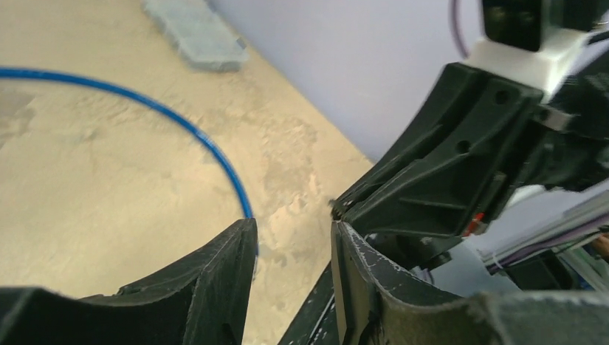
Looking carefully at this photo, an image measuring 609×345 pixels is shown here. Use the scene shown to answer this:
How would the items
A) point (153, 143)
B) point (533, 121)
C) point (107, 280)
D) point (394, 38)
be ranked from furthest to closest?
point (394, 38) > point (153, 143) > point (107, 280) > point (533, 121)

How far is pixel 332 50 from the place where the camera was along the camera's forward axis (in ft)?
2.408

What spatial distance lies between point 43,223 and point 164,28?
42.6cm

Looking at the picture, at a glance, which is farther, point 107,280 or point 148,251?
point 148,251

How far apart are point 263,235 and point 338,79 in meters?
0.450

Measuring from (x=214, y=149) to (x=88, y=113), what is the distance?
172 millimetres

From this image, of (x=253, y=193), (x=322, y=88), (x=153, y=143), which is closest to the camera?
(x=153, y=143)

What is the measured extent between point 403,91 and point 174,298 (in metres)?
0.703

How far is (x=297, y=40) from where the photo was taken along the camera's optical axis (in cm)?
76.8

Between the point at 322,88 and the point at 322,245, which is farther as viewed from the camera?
the point at 322,88

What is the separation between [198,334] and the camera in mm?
72

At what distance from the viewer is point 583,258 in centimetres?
106.4

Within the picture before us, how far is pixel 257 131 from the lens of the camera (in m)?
0.598

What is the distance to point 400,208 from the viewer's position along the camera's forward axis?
19.1 cm

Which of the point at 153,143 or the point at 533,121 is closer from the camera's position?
the point at 533,121

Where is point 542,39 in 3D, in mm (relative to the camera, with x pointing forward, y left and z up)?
(170, -130, 73)

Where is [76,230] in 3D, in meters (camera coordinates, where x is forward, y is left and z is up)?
(0.337, 0.242, -0.061)

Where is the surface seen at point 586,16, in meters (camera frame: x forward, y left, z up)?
(0.158, -0.143, 0.079)

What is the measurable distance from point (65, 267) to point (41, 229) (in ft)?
0.156

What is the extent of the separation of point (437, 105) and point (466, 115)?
21 mm

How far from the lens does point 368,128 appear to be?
76.5 centimetres

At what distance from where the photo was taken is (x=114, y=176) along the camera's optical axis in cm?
39.4

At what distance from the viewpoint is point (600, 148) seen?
229 mm
